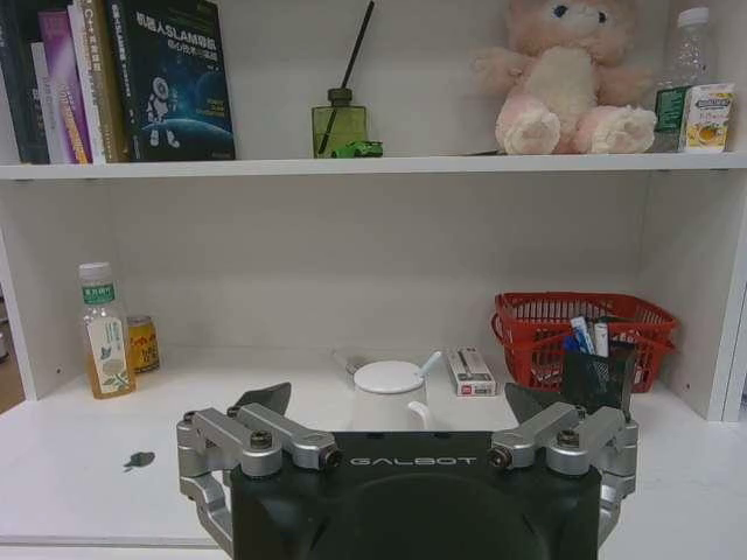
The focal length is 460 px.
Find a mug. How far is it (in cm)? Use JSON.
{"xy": [390, 398], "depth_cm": 50.6}
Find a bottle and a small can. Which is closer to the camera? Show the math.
Bottle: pixel (102, 331), depth ≈ 67.3 cm
Small can: pixel (142, 344), depth ≈ 76.6 cm
Comparison: 67.3 < 76.6
Answer: bottle
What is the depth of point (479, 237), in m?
0.814
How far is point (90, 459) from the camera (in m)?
0.535
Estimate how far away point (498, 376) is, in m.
0.756
